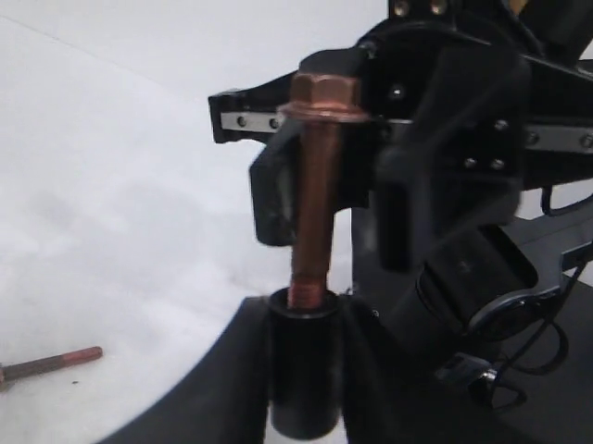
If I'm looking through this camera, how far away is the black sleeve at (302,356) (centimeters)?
Around 10.0 cm.

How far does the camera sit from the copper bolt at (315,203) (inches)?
Estimated at 3.9 in.

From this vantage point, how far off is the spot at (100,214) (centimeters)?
It's roughly 44.0 cm from the lens.

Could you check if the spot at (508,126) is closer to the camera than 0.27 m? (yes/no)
yes

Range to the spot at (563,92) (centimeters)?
That's 15.8 cm.

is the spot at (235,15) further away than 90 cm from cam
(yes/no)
no

